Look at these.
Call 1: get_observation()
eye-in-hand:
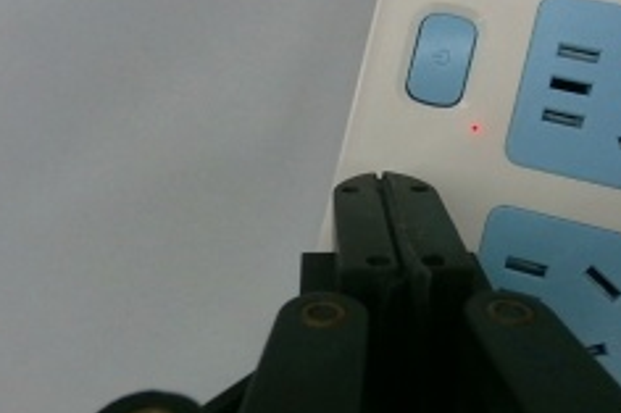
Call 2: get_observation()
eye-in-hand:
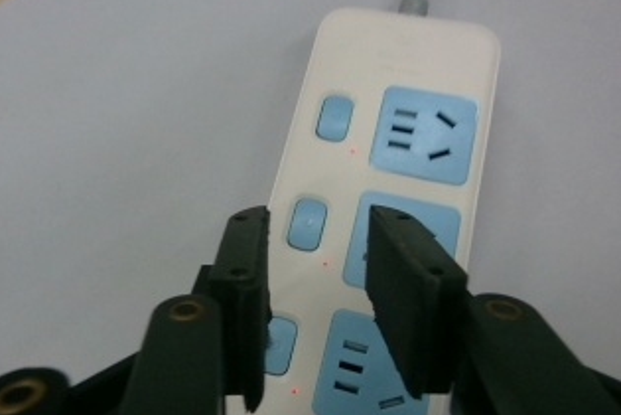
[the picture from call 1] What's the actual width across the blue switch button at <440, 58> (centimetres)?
1 cm
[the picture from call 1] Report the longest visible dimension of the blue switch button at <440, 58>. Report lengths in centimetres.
2 cm
